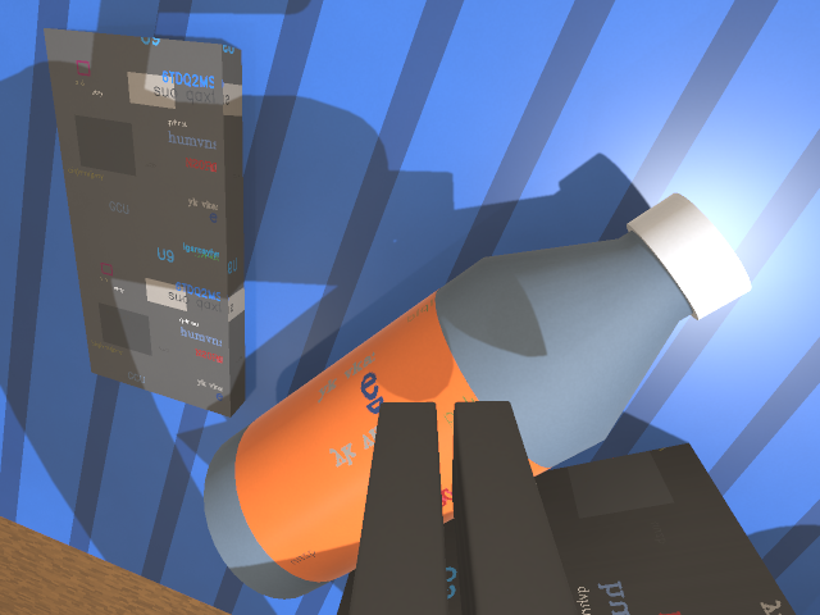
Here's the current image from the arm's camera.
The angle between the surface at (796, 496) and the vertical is 90°.
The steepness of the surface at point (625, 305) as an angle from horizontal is 32°.
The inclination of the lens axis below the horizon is 68°.
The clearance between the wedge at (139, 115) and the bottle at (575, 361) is 0.8cm.
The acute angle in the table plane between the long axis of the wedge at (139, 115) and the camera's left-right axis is 84°.
